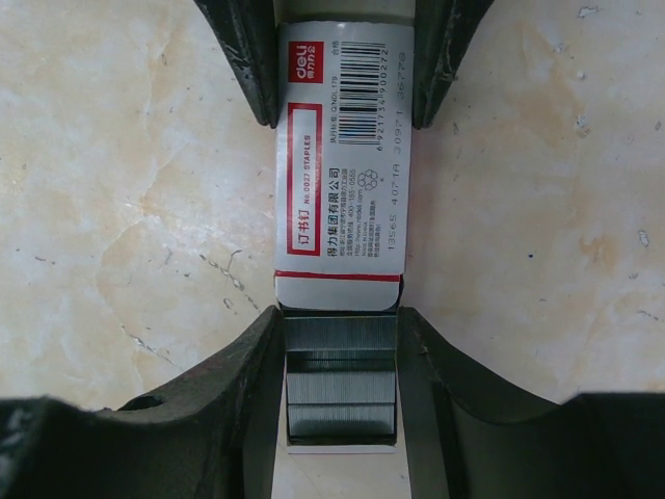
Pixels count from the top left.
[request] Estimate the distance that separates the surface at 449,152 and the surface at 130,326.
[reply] 0.12 m
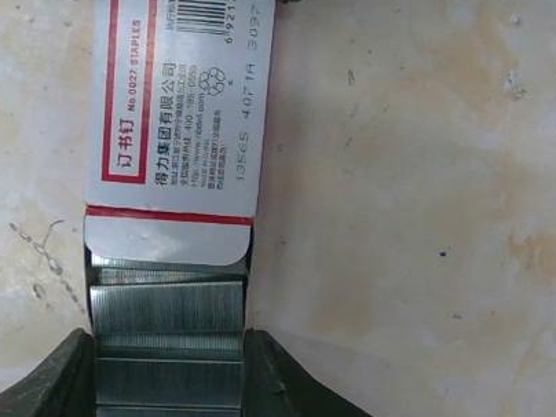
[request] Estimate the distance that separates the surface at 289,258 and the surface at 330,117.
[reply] 0.03 m
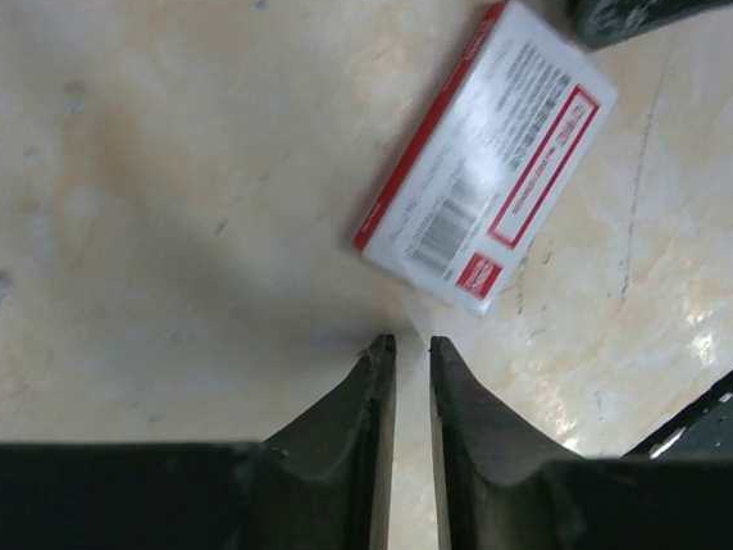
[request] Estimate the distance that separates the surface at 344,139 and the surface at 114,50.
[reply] 0.05 m
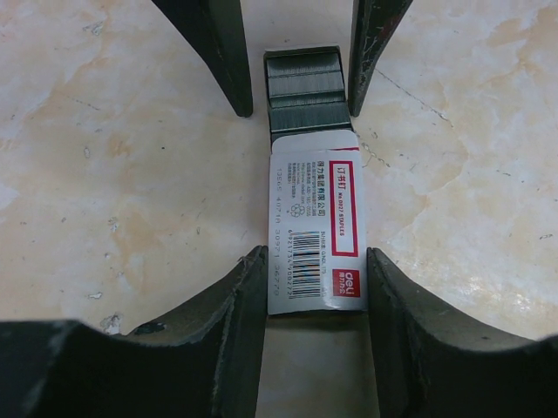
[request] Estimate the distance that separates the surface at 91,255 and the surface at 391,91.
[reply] 0.15 m
